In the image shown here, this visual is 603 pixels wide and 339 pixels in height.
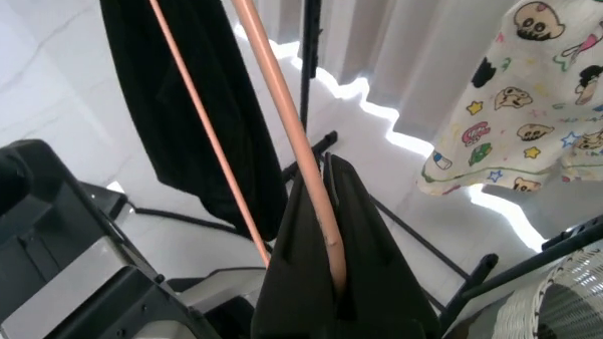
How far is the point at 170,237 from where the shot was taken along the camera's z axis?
1.120m

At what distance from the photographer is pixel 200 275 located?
3.475 feet

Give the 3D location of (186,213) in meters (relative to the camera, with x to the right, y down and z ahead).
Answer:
(-0.418, 0.158, 1.163)

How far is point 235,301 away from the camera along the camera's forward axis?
2.596 ft

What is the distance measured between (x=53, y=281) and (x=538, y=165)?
0.718 metres

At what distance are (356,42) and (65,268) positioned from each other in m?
1.192

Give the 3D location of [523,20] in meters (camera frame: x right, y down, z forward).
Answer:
(0.226, -0.152, 0.331)

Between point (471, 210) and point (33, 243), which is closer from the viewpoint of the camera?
point (33, 243)

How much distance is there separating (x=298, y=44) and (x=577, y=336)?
4.721 ft

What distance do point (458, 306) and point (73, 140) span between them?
5.098 feet

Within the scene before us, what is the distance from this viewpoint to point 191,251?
1099mm

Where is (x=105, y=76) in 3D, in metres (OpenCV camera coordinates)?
(-0.889, -0.422, 1.446)

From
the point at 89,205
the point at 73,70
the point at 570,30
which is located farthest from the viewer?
the point at 73,70

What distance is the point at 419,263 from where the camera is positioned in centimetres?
110.8

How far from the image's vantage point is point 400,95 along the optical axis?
1275mm

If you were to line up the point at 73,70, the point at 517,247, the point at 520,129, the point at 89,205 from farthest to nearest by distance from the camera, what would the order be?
the point at 73,70 > the point at 517,247 > the point at 520,129 > the point at 89,205

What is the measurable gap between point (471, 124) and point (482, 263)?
2.674 feet

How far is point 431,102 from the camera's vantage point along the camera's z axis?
44.89 inches

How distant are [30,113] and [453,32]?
1.675 metres

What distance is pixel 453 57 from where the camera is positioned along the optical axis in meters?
0.988

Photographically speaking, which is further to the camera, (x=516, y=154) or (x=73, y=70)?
(x=73, y=70)

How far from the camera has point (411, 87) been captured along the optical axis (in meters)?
1.167

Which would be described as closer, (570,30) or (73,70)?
(570,30)
